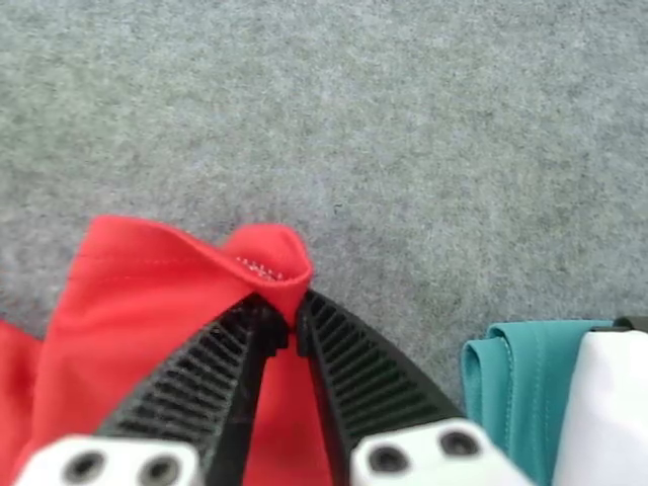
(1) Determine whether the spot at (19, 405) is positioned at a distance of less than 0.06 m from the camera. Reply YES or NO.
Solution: NO.
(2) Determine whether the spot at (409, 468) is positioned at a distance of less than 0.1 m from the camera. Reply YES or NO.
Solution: YES.
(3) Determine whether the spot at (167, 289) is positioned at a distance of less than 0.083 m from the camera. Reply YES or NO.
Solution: NO.
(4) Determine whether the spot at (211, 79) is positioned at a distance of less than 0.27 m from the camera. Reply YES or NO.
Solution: YES.
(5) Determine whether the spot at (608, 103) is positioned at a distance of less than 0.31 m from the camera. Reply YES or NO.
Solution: YES.
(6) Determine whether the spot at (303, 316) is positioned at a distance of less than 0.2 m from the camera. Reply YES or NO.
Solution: YES.
